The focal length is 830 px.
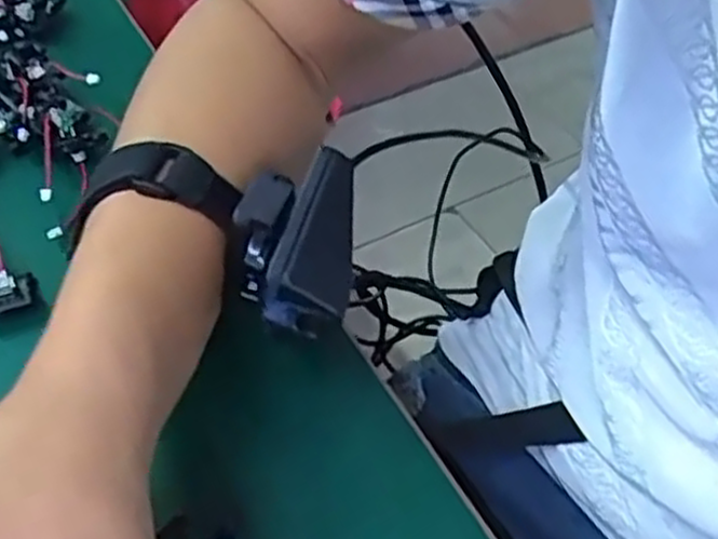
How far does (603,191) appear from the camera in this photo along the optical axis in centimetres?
33.2

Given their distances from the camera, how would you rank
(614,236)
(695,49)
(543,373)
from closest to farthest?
(695,49)
(614,236)
(543,373)

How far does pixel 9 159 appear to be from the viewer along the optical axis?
1.291ft

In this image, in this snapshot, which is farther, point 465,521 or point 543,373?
point 543,373

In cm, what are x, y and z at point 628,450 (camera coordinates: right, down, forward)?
(12.1, 8.1, 37.4)

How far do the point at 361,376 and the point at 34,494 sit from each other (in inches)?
5.72

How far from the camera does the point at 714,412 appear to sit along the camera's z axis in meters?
0.344

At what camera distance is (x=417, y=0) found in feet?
1.020

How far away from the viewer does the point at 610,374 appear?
37.8 centimetres

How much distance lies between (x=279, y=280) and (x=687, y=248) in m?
0.157

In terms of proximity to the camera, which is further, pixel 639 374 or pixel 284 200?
pixel 639 374

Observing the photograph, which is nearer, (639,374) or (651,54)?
(651,54)

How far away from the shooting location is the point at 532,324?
0.445 meters

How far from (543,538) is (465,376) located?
105 mm

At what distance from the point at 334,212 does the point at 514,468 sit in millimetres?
178

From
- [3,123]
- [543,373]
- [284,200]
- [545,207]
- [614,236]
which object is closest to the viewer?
[284,200]

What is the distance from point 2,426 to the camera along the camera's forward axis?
20.2 centimetres

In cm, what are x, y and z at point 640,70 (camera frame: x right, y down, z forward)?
(9.4, -6.7, 27.4)

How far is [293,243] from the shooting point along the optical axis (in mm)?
277

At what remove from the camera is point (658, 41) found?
0.266m

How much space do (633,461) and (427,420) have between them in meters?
0.113

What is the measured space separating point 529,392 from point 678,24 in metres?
0.225

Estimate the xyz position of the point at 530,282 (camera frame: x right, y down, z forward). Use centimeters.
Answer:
(9.5, 0.7, 45.8)
